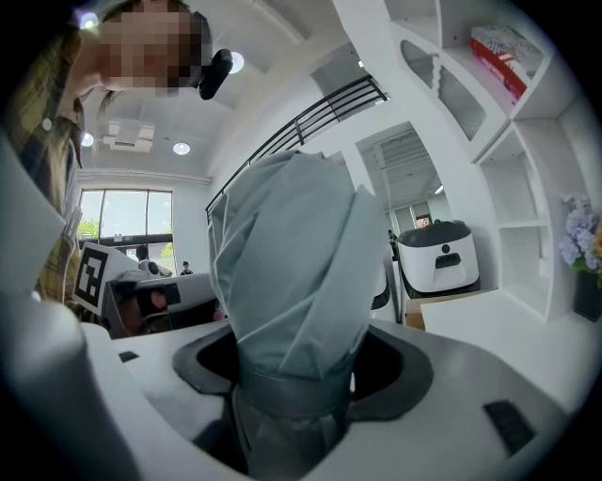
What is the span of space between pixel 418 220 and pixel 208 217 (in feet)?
27.44

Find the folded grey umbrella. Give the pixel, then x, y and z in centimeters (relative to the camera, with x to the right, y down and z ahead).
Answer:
(292, 272), at (-0.4, 1.4, 6.5)

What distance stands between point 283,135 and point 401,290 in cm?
309.4

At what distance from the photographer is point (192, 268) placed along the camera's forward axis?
3.74 meters

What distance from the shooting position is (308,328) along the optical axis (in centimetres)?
6.1

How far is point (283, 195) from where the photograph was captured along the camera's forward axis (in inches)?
2.68

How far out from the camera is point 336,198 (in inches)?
2.76

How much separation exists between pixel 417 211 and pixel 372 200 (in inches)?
287.09

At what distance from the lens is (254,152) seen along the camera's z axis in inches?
113.59

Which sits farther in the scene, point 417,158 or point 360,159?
point 417,158

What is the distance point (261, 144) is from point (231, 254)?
367.3 centimetres

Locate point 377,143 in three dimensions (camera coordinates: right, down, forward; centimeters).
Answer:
(104.4, -136.0, 157.0)

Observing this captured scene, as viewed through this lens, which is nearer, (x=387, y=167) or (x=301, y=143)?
(x=301, y=143)

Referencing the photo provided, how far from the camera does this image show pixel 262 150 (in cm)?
275.1

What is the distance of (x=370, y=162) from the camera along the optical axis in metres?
2.38

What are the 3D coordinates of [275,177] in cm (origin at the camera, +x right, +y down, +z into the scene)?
(-1.4, -3.5, 7.1)

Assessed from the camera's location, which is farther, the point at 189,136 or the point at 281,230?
the point at 189,136

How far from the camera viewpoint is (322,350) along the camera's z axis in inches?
2.38
